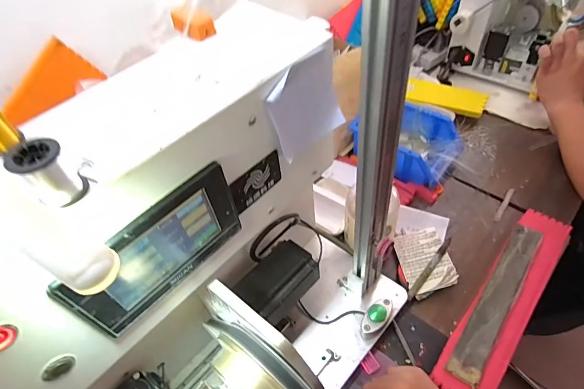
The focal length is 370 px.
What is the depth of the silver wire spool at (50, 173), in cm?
20.6
